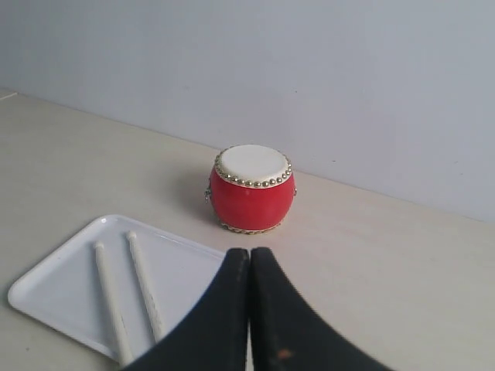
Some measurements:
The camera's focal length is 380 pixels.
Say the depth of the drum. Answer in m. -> Approximately 0.54 m.
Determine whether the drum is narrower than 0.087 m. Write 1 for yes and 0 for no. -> 0
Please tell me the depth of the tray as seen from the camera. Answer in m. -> Looks like 0.48 m.
